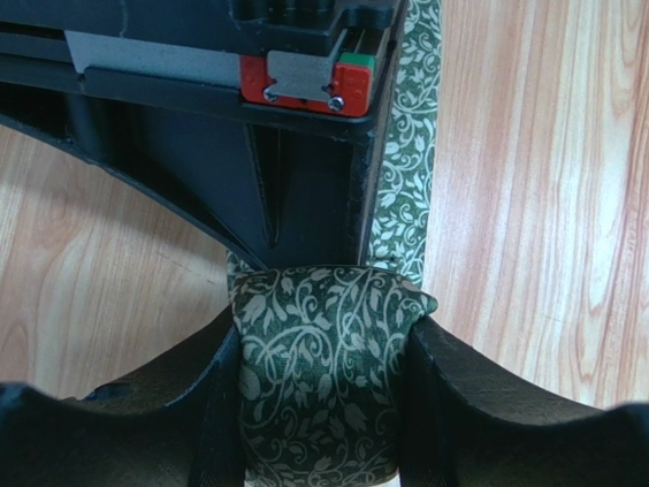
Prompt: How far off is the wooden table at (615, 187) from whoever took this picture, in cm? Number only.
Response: 18.6

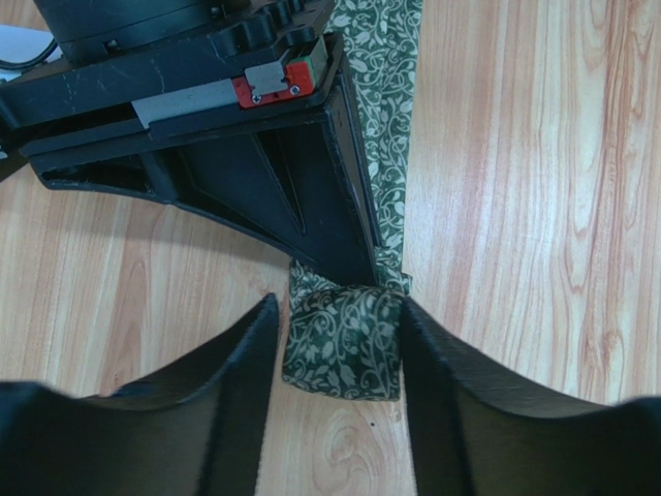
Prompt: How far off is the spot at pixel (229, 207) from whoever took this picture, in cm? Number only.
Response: 15.7

